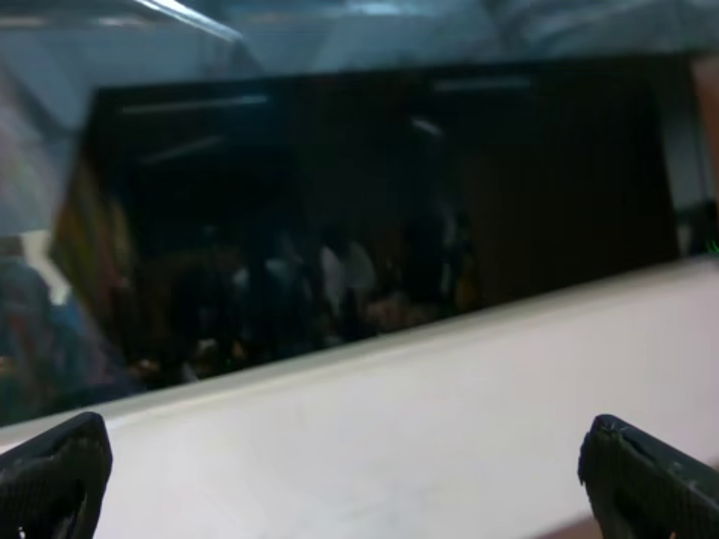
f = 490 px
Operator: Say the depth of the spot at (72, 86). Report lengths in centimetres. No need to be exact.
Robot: I'd estimate 65cm.
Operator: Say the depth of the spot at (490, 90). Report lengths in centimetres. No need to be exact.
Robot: I'd estimate 87cm.
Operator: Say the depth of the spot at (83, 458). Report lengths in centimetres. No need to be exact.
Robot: I'd estimate 9cm.
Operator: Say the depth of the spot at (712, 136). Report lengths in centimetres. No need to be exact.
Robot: I'd estimate 94cm.
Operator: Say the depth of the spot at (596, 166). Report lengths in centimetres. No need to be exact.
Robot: I'd estimate 93cm.
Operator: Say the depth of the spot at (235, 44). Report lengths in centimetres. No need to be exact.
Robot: I'd estimate 73cm.
